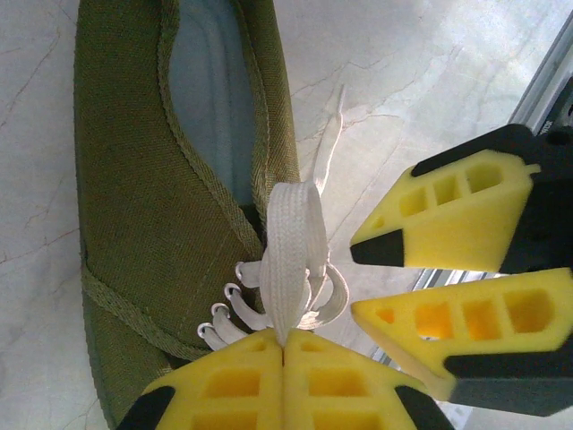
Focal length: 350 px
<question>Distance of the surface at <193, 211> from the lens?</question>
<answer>around 13.5 centimeters</answer>
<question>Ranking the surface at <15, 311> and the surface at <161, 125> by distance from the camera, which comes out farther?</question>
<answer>the surface at <15, 311></answer>
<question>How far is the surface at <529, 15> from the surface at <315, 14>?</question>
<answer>around 25.3 centimeters</answer>
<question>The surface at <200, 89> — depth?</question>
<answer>around 16.5 centimeters</answer>
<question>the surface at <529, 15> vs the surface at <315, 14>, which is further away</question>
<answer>the surface at <529, 15></answer>
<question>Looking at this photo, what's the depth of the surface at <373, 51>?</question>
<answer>around 23.0 centimeters</answer>
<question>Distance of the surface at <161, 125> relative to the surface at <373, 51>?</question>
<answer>around 16.9 centimeters</answer>
